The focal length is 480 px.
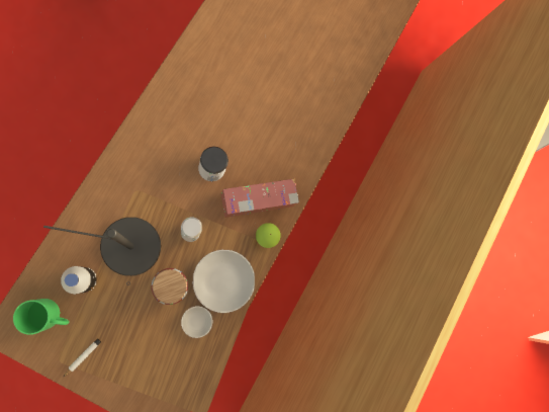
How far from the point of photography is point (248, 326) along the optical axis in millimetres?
1924

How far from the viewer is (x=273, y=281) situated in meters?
1.971

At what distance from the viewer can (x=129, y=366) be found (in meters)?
1.236

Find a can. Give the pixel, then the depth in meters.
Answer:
[212, 163], 1.250 meters

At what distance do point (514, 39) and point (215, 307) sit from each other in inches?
44.62

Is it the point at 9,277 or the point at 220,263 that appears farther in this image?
the point at 9,277

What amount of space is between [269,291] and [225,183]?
739mm

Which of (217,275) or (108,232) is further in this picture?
(217,275)

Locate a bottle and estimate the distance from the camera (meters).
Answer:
(78, 279), 1.107 meters

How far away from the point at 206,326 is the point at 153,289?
0.719ft

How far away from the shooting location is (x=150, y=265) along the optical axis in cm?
127.1

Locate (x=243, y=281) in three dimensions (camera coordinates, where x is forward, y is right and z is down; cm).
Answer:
(131.8, -8.7, 21.0)

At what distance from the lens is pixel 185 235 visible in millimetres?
1186

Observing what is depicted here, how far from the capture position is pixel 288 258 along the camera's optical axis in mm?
1998

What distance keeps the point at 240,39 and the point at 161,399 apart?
1.041 metres

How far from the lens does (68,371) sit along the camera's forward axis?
119.5 centimetres

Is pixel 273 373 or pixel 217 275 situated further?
pixel 273 373

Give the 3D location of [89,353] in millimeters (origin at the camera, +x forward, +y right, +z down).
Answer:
(1212, -478, 381)

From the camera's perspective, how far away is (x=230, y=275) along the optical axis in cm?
131.9

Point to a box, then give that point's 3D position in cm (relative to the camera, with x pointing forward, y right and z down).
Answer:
(259,197), at (130.0, -4.1, -2.2)
